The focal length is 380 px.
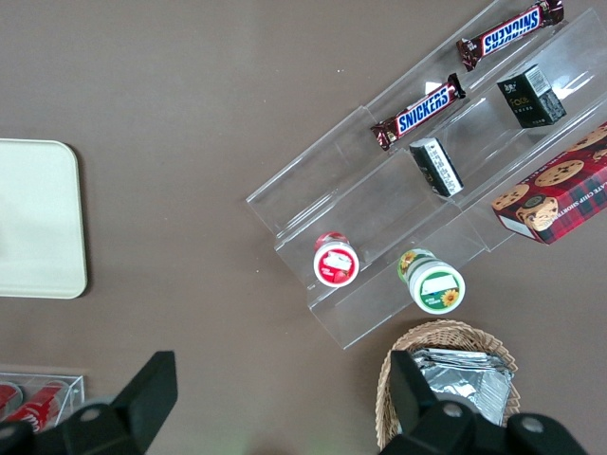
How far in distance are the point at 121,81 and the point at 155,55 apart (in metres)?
0.064

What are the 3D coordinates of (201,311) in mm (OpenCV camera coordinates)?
(-182, 147, 636)

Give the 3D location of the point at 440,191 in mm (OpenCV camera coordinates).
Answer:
(165, -41, 473)

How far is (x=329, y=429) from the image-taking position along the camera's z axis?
0.675m

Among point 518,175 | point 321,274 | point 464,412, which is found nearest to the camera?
point 464,412

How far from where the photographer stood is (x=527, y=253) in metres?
0.620

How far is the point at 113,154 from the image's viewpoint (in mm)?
585

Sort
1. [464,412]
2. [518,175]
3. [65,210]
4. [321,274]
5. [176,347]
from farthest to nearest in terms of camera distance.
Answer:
[176,347], [65,210], [518,175], [321,274], [464,412]

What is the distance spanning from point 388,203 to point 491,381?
316 millimetres

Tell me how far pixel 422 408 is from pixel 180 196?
55.5 cm

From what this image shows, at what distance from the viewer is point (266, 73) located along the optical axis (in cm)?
56.0

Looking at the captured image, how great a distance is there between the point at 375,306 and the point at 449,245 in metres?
0.138

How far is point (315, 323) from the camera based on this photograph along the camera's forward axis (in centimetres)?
64.2

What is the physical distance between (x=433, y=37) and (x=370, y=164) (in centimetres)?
20.2

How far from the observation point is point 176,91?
0.566 metres

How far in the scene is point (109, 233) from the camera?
61.0 cm

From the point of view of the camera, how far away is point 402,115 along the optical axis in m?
0.492

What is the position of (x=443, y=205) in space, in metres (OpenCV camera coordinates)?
(0.192, -0.028, 0.539)

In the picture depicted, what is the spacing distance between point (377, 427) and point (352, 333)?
18.0 cm

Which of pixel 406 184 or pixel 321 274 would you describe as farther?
pixel 406 184

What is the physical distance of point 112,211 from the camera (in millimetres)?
603

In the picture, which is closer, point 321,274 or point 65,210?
point 321,274

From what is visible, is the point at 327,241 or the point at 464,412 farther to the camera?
the point at 327,241
